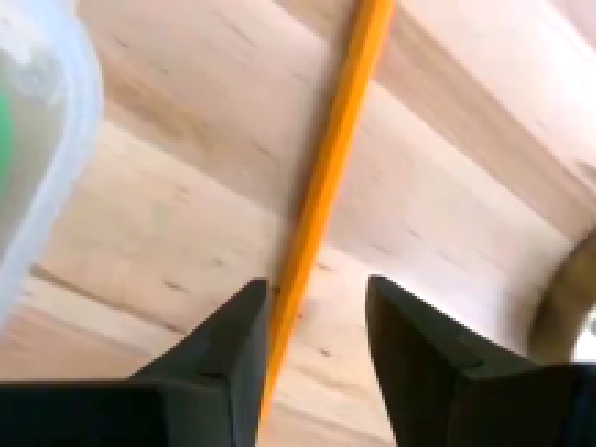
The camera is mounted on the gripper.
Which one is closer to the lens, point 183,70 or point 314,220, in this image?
point 183,70
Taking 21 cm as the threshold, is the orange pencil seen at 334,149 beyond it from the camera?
no
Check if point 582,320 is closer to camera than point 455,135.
no
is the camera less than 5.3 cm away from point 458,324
no
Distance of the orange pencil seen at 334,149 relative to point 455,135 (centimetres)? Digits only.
3.8
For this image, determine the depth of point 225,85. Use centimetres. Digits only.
9.8
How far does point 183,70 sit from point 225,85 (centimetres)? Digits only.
1.0
